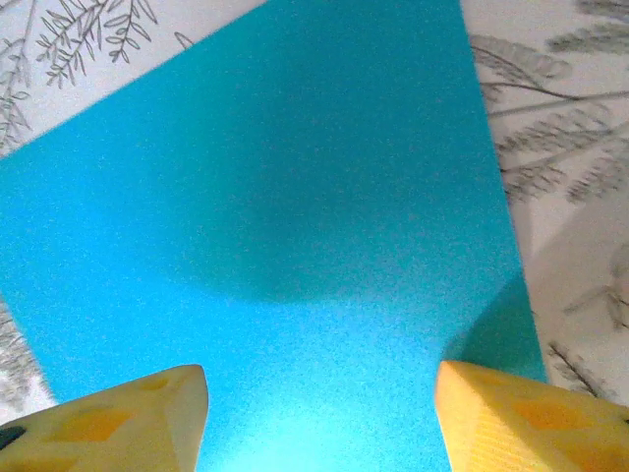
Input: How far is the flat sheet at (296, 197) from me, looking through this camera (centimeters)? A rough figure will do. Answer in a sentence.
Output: From the lens, the flat sheet at (296, 197) is about 9 centimetres away.
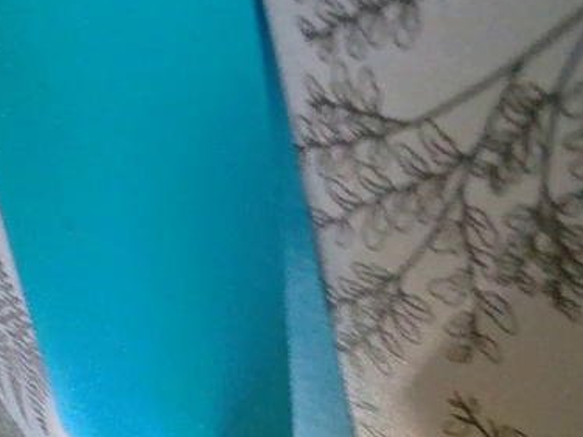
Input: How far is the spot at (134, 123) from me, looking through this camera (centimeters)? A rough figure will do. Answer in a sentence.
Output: From the lens, the spot at (134, 123) is about 9 centimetres away.
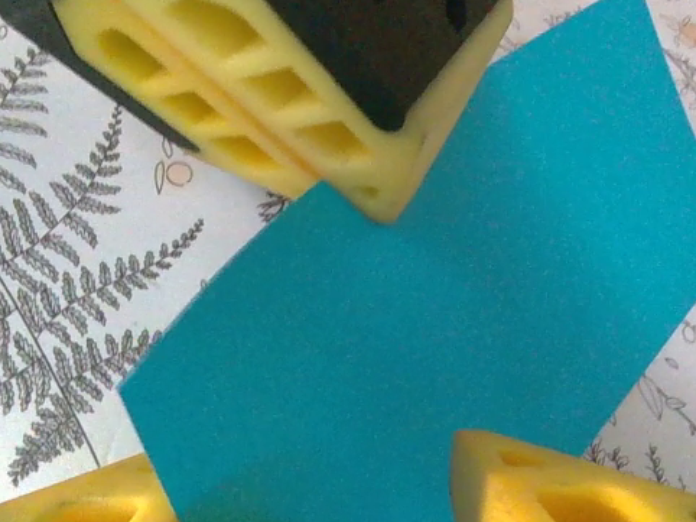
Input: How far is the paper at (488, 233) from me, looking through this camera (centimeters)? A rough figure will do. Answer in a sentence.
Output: From the lens, the paper at (488, 233) is about 12 centimetres away.
